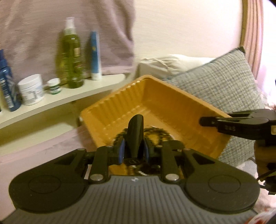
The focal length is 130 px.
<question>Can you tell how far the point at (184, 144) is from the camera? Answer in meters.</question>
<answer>0.249 m</answer>
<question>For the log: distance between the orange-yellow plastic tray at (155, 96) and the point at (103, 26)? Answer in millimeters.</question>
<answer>243 mm</answer>
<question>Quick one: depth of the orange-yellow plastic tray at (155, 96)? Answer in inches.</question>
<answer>13.4 in</answer>
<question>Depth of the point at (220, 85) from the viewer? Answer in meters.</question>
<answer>0.309 m</answer>
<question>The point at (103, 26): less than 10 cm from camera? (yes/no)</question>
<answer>No</answer>
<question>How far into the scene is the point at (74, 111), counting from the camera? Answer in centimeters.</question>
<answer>29.8 cm</answer>
